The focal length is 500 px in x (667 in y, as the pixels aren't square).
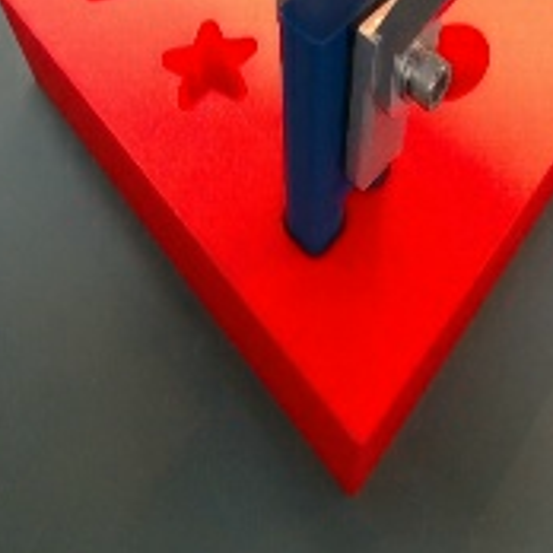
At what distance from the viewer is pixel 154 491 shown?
182 millimetres

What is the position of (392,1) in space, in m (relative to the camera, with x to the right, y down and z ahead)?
(0.027, -0.048, 0.111)

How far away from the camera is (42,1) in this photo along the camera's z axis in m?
0.214

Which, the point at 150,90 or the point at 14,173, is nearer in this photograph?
the point at 150,90

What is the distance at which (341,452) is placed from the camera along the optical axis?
0.152m

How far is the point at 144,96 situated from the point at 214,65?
0.095 ft

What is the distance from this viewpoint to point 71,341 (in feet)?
0.677

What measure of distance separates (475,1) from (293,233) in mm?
117

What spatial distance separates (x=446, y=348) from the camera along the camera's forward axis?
0.176 metres

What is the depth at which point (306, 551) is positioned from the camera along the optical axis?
0.170m

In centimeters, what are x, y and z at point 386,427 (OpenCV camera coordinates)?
(3.4, 3.5, 15.4)

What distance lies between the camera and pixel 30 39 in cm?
22.0

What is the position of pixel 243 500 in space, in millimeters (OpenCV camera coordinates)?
(-11, 58, 178)

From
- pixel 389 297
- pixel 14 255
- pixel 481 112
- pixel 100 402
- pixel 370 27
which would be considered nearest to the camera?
pixel 370 27

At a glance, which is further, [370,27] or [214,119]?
[214,119]

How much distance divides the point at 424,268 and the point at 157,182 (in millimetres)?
92

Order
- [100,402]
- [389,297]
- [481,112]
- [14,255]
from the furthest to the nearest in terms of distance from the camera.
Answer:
[14,255] → [100,402] → [481,112] → [389,297]

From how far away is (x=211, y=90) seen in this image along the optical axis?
0.618ft

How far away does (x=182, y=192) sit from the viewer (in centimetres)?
17.0

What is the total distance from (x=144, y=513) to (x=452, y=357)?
0.395ft

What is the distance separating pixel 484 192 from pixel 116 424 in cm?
14.6

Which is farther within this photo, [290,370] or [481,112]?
[481,112]

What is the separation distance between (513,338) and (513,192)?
5.3 cm
